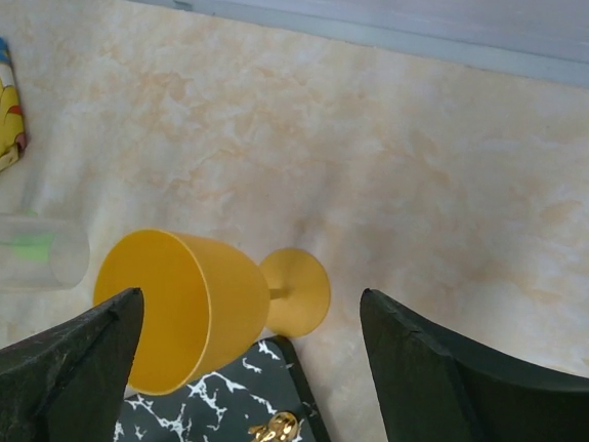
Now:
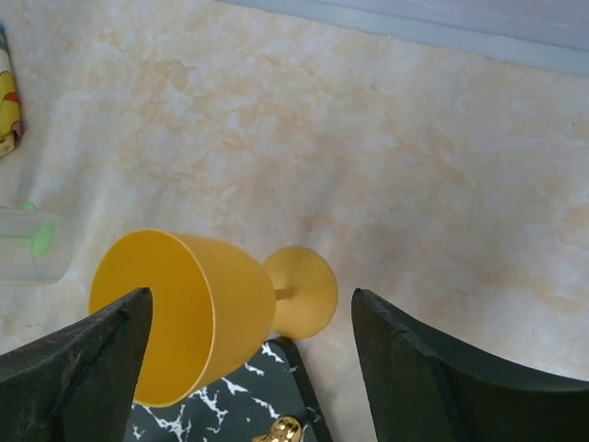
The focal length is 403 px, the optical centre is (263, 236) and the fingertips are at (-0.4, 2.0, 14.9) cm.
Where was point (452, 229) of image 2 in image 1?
[437, 227]
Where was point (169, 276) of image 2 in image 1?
[168, 275]
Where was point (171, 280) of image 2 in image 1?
[169, 279]
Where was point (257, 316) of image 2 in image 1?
[252, 313]
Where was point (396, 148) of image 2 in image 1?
[384, 152]
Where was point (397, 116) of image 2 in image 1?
[384, 122]
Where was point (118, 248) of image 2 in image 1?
[118, 249]
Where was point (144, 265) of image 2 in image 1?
[144, 265]
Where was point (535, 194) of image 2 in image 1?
[514, 193]
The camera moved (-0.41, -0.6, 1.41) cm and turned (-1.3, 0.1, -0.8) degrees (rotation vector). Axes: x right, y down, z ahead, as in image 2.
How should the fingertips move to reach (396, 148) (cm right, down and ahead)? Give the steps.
Match in image 1: (384, 152)
Lens distortion: small
Corrected for the turn = (384, 152) rotated by (1.3, -0.1, 0.8) degrees = (385, 144)
Disparity in x = 385 - 396 = -11 px
Pixels from centre = 385 - 263 = 122 px
Depth = (focal length * move right - pixels from centre * move ahead) / disparity = (403 * (-0.41) - 122 * 1.41) / (-11) = (-165.23 - 172.02) / (-11) = -337.25 / (-11) = 30.7 cm
Right of the camera = (x - centre x) * depth / focal length = (396 - 263) * 30.7 / 403 = 10.1 cm
Down from the camera = (y - centre y) * depth / focal length = (148 - 236) * 30.7 / 403 = -6.7 cm
Offset = (right, down, depth) - fingertips = (10.1, -6.7, 30.7) - (-0.4, 2.0, 14.9) = (10.5, -8.7, 15.8) cm
Would the fingertips close on that exact spot? no
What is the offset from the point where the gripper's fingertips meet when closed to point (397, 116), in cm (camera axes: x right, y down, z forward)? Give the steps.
Match in image 1: (384, 122)
Lens distortion: small
Corrected for the turn = (384, 122) rotated by (1.3, -0.1, 0.8) degrees = (386, 114)
Disparity in x = 386 - 397 = -11 px
Pixels from centre = 386 - 263 = 123 px
Depth = (focal length * move right - pixels from centre * move ahead) / disparity = (403 * (-0.41) - 123 * 1.41) / (-11) = (-165.23 - 173.43) / (-11) = -338.66 / (-11) = 30.8 cm
Right of the camera ~ 10.4 cm
Down from the camera ~ -9.2 cm
Offset = (right, down, depth) - fingertips = (10.4, -9.2, 30.8) - (-0.4, 2.0, 14.9) = (10.8, -11.2, 15.9) cm
Would the fingertips close on that exact spot? no
